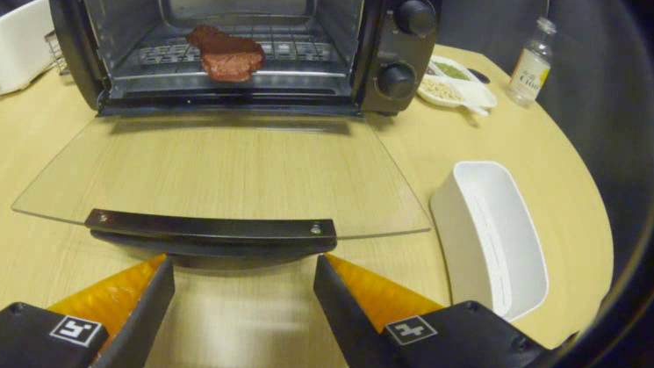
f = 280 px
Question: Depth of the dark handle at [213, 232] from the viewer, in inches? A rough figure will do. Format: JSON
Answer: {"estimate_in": 5}

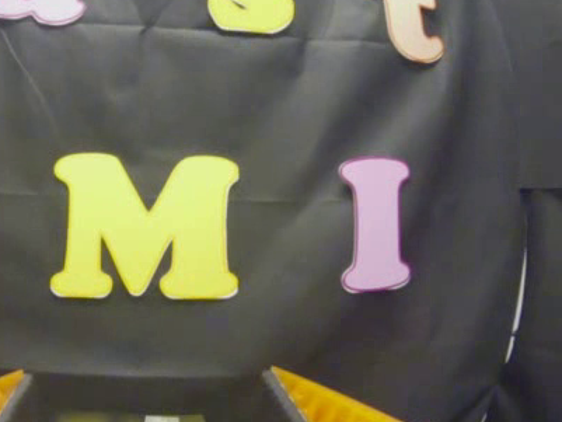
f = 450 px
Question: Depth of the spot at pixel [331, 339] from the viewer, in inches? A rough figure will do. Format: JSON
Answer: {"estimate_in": 34}

